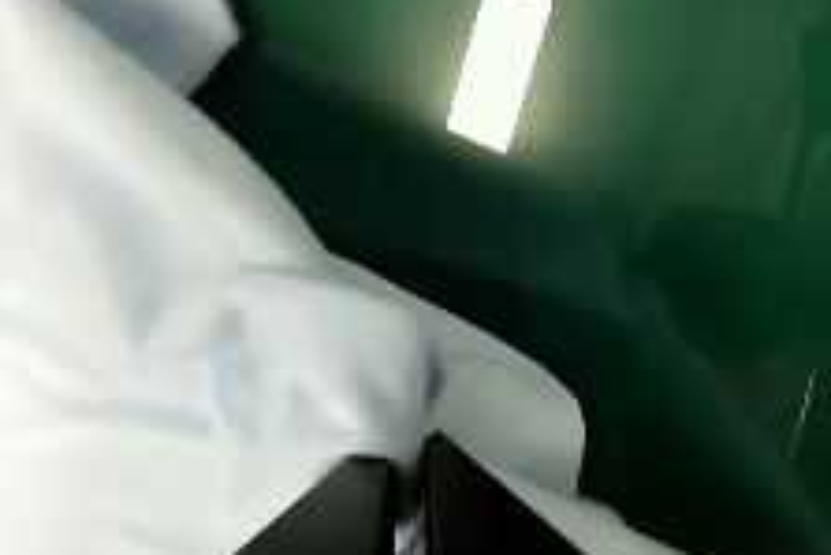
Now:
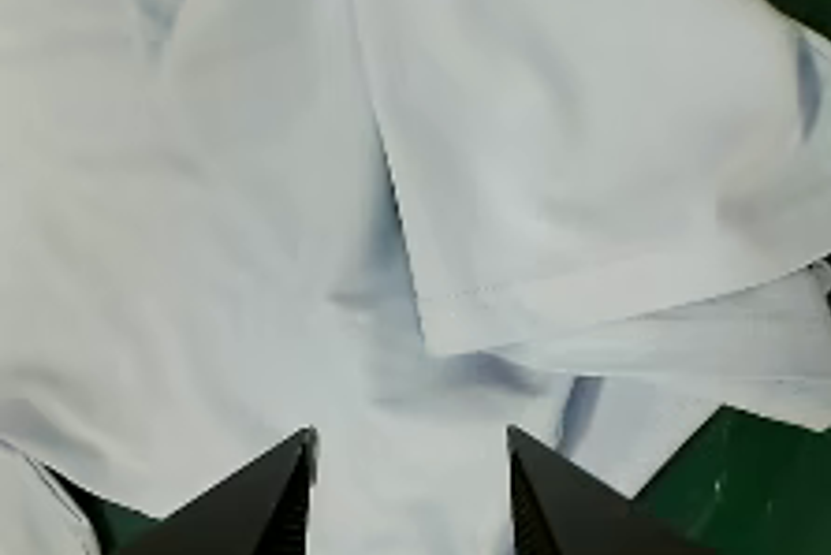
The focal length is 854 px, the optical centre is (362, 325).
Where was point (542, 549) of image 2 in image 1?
on the gripper
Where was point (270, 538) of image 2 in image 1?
on the gripper
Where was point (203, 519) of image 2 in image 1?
on the gripper
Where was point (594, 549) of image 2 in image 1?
on the gripper
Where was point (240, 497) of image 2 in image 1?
on the gripper
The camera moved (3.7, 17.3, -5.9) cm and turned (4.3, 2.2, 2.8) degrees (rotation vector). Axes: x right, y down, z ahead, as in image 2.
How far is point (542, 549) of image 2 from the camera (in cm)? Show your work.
Same point in image 1: it moves with the camera, so can't triangulate
Depth by eye ≈ 13.6 cm
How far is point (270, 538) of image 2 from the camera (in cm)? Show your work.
Same point in image 1: it moves with the camera, so can't triangulate
Depth by eye ≈ 13.3 cm
